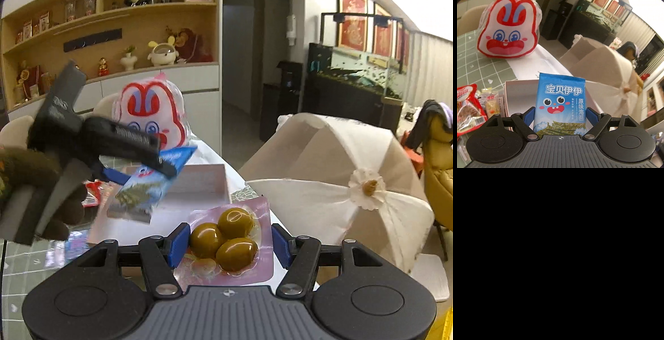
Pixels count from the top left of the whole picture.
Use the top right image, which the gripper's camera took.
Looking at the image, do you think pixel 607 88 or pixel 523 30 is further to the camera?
pixel 607 88

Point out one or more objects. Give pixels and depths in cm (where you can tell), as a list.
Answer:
- red snack bag [467, 107]
- rabbit-face bag [507, 31]: 20.6 cm
- blue seaweed packet [560, 103]: 13.9 cm
- pale packet [492, 104]: 15.7 cm
- pink box [519, 90]: 21.0 cm
- green tablecloth [482, 67]: 22.4 cm

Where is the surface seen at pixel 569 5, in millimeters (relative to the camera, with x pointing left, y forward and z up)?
(-197, 1510, 1670)

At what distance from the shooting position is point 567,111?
135 mm

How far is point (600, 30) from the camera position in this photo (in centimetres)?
142.7

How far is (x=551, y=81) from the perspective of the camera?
0.152m

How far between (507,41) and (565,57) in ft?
1.203

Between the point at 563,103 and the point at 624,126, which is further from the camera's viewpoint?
the point at 563,103

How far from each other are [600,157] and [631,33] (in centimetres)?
472.3

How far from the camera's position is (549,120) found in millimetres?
126

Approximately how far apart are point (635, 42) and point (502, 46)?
4.660m

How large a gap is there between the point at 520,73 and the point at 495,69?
82mm

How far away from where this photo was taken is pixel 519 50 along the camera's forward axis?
27.4 cm

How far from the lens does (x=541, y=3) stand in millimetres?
1966

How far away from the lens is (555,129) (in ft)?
0.400

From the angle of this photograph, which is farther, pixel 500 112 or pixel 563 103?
pixel 500 112

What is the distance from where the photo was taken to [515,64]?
0.282m

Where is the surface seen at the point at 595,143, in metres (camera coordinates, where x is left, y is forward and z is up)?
(-0.023, 0.053, -0.038)
